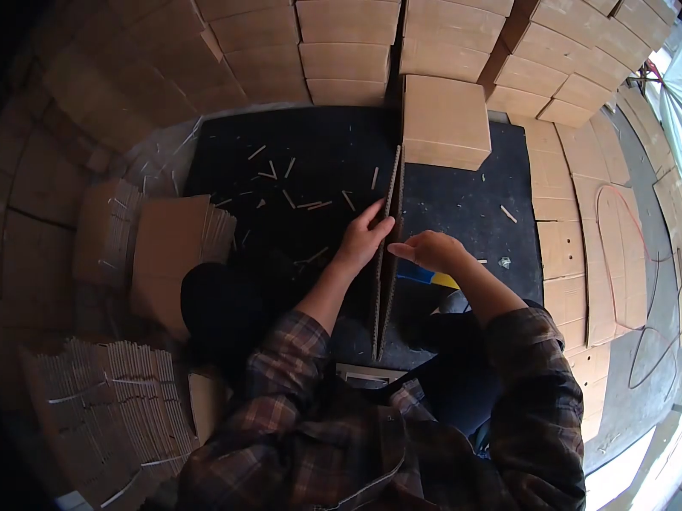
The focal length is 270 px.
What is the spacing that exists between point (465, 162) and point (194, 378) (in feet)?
3.002

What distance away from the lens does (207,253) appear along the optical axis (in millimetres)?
670

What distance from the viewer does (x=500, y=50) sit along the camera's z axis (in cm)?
48.1

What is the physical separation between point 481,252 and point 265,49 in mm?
888

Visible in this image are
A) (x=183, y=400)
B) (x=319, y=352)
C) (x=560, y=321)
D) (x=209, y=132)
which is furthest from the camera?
(x=209, y=132)

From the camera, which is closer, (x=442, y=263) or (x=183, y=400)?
(x=442, y=263)

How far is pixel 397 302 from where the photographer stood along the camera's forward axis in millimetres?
742

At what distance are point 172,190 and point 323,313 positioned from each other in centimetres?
84.8

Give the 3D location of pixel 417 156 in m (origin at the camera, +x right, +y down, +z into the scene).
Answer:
(0.215, -0.285, 0.697)

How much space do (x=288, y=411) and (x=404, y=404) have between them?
0.175 metres

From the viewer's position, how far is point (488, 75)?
58.2 centimetres

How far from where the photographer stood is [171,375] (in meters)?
0.538

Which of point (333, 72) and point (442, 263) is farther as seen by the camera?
point (333, 72)

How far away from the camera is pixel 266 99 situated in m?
0.823

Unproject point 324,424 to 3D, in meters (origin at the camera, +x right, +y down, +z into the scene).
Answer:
(-0.024, 0.191, 0.254)

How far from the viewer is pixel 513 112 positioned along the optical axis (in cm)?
73.4

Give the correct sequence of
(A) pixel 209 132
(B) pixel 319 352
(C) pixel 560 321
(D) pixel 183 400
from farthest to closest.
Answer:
(A) pixel 209 132 > (C) pixel 560 321 > (D) pixel 183 400 > (B) pixel 319 352

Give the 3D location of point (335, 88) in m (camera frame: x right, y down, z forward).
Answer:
(-0.031, -0.530, 0.723)

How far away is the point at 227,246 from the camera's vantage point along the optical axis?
75.1cm

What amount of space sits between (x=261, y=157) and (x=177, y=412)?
819mm

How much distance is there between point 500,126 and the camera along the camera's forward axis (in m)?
0.738

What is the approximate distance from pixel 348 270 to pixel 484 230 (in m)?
0.519

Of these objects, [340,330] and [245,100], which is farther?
[245,100]
